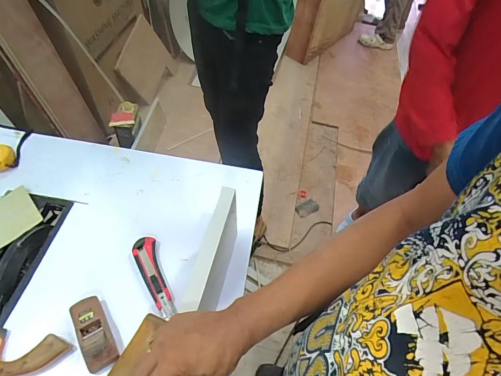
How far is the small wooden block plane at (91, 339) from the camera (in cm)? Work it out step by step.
Opposite edges: (80, 300), (105, 367)
Physical size across the line of sight ≈ 11.4 cm
Apparent size = √((105 - 80)² + (367 - 300)²) = 72 px
Focal length ≈ 330 px
Distance = focal length · physical size / apparent size = 330 · 11.4 / 72 = 52.2 cm
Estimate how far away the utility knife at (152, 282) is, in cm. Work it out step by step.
Opposite edges: (141, 237), (165, 318)
Physical size across the line of sight ≈ 15.2 cm
Apparent size = √((165 - 141)² + (318 - 237)²) = 84 px
Distance = focal length · physical size / apparent size = 330 · 15.2 / 84 = 59.7 cm
